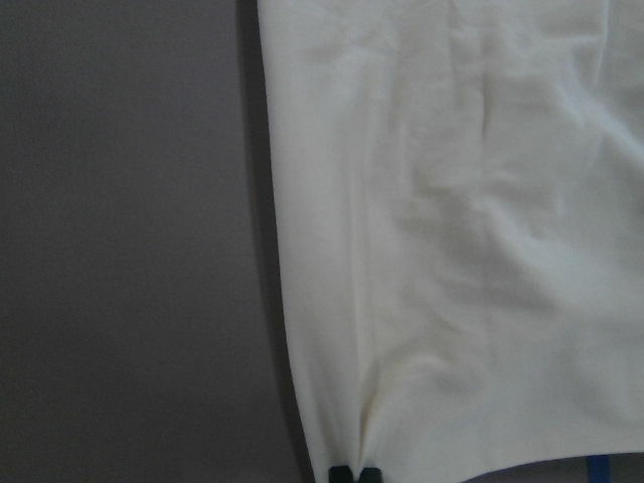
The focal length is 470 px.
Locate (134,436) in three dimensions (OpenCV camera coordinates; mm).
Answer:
(-60, 61, 148)

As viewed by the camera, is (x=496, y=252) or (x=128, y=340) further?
(x=496, y=252)

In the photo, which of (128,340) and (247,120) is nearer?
(128,340)

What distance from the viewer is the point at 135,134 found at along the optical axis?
0.532 ft

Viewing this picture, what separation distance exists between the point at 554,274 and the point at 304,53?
0.425 feet

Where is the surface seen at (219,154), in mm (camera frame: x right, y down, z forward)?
(-37, -32, 168)

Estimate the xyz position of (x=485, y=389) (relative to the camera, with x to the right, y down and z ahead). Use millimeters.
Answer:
(60, 53, 172)

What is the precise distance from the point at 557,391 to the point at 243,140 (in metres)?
0.15

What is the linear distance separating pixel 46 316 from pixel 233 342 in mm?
59

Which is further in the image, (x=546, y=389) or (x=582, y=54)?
(x=582, y=54)

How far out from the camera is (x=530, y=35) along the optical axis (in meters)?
0.20

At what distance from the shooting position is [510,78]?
0.19m

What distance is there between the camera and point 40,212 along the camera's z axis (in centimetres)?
15.2

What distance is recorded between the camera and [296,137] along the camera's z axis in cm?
16.9

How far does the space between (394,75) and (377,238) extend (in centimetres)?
6.6

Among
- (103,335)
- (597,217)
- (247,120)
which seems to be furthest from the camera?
(597,217)

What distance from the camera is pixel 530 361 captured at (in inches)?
7.02

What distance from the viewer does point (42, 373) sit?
14.5cm

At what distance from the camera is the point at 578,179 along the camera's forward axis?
7.75 inches

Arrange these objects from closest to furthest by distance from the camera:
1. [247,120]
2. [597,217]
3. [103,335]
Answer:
[103,335] → [247,120] → [597,217]

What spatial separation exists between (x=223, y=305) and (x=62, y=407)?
58 millimetres

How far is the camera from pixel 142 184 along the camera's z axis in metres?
0.16
